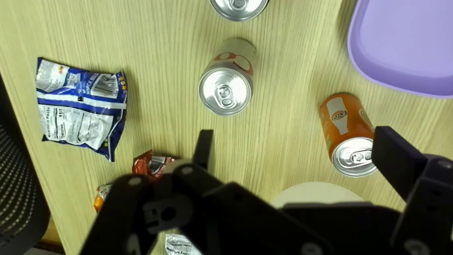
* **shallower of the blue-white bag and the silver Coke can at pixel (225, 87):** silver Coke can
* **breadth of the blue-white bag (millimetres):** 125
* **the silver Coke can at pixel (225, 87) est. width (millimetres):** 49
